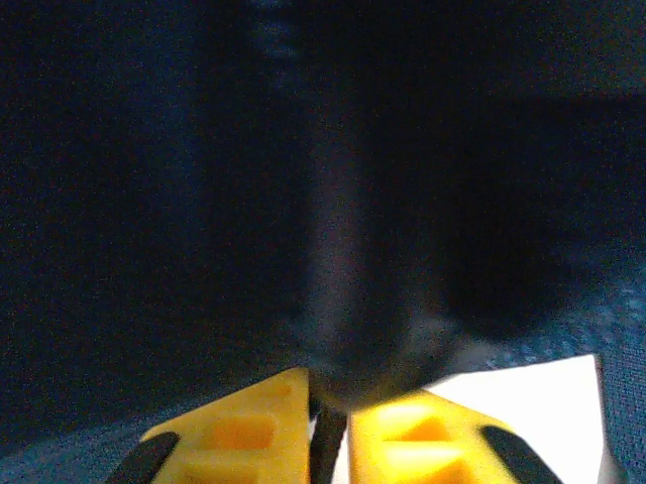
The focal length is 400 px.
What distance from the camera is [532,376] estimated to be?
0.437 ft

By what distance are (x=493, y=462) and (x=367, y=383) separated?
31mm

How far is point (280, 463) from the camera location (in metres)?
0.06

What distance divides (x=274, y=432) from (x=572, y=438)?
10.9 centimetres

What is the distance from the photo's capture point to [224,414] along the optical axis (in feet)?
0.23

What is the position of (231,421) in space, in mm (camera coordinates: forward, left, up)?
(70, 16, -32)

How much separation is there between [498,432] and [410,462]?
16mm

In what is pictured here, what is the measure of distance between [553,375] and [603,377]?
1.5 cm

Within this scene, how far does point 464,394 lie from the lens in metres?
0.13

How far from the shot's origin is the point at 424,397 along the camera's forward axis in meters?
0.07

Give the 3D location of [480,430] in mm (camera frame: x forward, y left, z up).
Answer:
(63, -25, -30)

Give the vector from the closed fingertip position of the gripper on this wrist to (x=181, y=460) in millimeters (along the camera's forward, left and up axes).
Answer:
(-37, 22, 3)

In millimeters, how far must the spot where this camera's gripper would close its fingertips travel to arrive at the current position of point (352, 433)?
29

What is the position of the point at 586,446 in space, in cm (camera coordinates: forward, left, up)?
(12.2, -8.2, -6.4)

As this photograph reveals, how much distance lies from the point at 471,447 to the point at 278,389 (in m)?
0.04

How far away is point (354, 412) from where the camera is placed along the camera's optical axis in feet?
0.23

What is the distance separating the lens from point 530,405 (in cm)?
12.9

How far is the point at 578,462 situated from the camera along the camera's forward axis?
12.0cm

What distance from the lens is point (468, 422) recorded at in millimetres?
65
